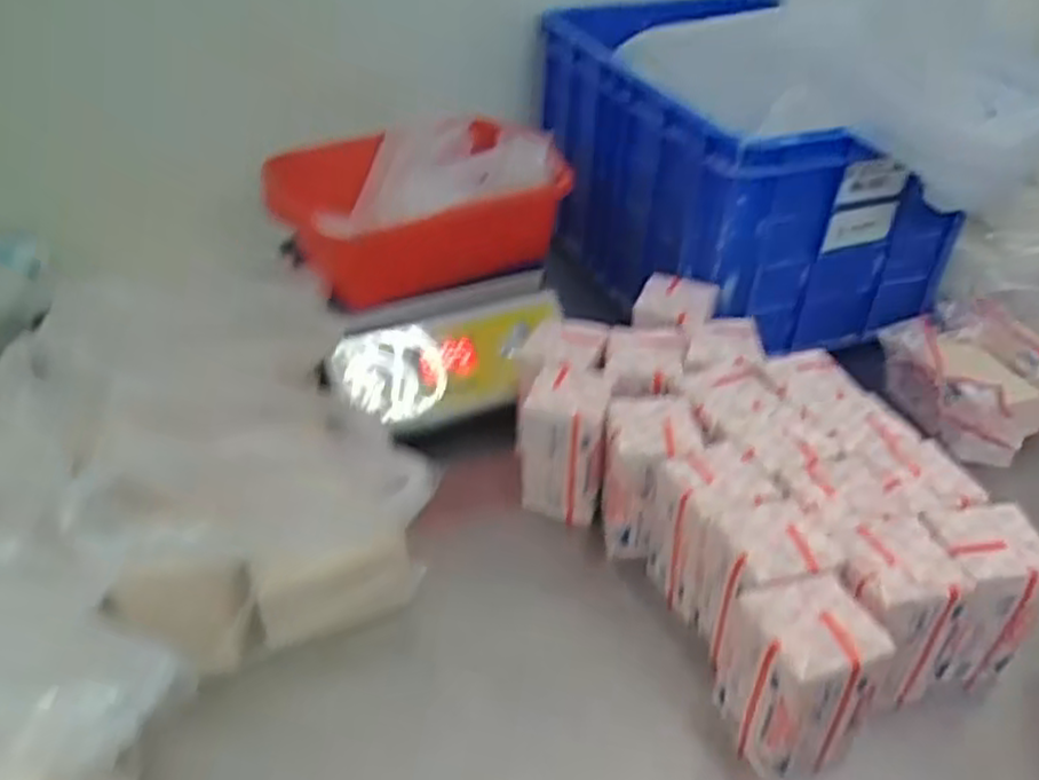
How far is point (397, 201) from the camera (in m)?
0.83
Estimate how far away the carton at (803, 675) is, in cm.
55.3
